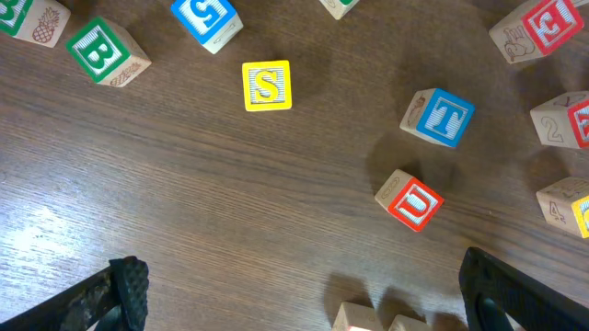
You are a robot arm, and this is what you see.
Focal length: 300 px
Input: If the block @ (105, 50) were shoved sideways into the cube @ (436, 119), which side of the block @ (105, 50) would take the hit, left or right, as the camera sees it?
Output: right
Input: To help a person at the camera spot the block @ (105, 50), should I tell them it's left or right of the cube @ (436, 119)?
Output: left
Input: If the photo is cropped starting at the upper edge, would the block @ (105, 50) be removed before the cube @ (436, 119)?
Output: yes
